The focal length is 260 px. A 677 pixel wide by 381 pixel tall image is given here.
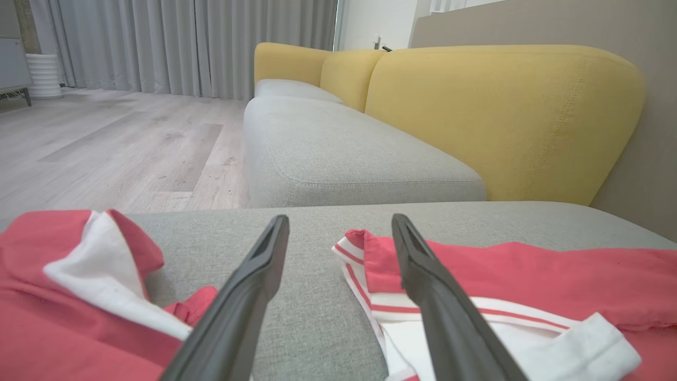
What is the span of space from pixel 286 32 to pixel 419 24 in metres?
2.02

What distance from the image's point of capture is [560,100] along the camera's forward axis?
1.822ft

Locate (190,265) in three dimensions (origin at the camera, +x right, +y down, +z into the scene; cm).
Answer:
(-11.5, 5.0, 19.9)

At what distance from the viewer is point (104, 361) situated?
0.09 metres

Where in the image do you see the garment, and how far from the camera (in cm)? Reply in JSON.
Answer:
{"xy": [528, 285], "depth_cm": 18.9}

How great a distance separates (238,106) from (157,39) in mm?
1098

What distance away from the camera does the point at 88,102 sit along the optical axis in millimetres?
2087

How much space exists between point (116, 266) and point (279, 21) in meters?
3.54

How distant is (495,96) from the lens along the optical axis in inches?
27.37

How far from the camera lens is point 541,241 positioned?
30.4cm

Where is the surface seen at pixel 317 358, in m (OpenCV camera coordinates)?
(-0.012, 0.088, 0.145)

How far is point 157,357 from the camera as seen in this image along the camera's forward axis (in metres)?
0.10

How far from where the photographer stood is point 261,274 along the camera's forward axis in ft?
0.25

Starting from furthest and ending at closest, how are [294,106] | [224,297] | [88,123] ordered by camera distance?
[88,123]
[294,106]
[224,297]

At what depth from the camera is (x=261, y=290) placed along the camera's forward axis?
75mm

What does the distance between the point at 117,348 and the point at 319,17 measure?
12.039 ft

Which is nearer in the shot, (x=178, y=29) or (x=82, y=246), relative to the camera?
(x=82, y=246)

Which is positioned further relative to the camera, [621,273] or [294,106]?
[294,106]
